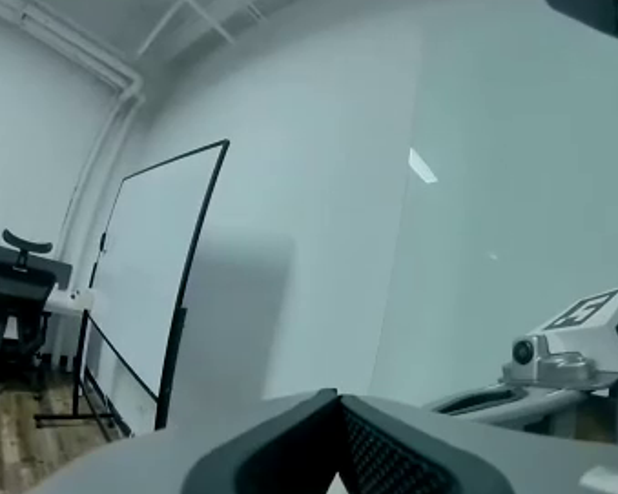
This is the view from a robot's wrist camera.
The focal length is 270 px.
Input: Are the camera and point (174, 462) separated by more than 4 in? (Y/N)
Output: N
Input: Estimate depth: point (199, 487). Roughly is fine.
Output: about 2 in
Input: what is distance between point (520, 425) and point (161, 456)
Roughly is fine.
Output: about 6 in
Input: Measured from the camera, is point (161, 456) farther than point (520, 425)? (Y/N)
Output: N
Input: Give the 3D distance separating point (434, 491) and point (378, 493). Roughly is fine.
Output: about 1 in
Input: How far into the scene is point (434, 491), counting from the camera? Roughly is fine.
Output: about 2 in
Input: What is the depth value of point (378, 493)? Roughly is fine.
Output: about 3 in
